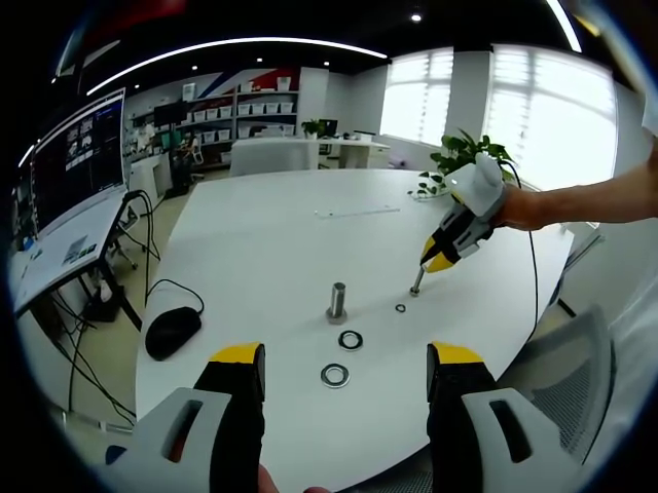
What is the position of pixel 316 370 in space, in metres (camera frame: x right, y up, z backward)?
(-0.034, -0.156, -0.253)

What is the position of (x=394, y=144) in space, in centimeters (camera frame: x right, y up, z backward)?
(94.0, 192.4, -351.3)

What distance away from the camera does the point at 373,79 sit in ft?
11.704

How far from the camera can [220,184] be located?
87.8cm

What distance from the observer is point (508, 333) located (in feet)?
1.008

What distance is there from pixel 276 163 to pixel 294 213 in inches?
23.36

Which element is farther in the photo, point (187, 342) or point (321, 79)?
point (321, 79)

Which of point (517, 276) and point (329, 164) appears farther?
point (329, 164)

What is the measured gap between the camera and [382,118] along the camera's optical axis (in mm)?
3688

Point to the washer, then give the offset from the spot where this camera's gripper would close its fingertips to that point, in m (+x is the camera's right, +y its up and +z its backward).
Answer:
(334,375), offset (-0.013, -0.103, -0.134)

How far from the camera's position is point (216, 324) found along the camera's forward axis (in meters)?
0.288

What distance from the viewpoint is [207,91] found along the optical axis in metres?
3.036

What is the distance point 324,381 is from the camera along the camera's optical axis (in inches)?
9.44

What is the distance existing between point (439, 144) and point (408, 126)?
30.34 inches

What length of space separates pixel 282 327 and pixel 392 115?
4.247m

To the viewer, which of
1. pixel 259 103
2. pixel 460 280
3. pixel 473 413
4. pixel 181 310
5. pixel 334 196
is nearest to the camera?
pixel 473 413

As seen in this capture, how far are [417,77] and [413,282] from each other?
388.7 centimetres

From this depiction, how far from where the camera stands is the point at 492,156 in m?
0.743
